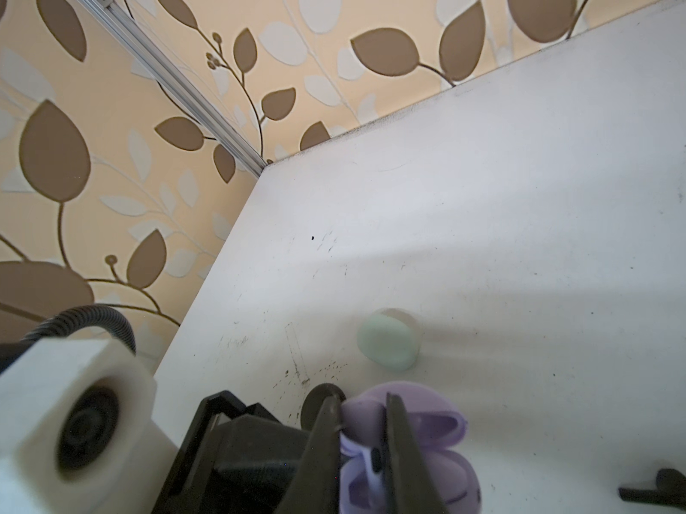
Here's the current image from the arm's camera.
Depth estimate for the point at (437, 366), please. Use meters. Tell me briefly. -> 0.25 meters or so.
Give me the range from the camera to the point at (140, 327). Use meters. Tell me briefly. -> The point at (140, 327) sits about 0.57 meters away.
Tell me the distance from the camera to the open lilac case at (429, 423). Use meters. Tell me briefly. -> Looks like 0.09 meters.
Looking at this photo, what's the depth of the point at (550, 327) in meters? Tell me briefly. -> The depth is 0.21 meters.
The lilac earbud at (375, 465) and the point at (340, 375): which of them is farther from the lens? Tell me briefly. -> The point at (340, 375) is further.
I need to know which is nearer the camera, the point at (355, 79) or the point at (308, 115). Tell me briefly. -> The point at (355, 79), by the look of it.
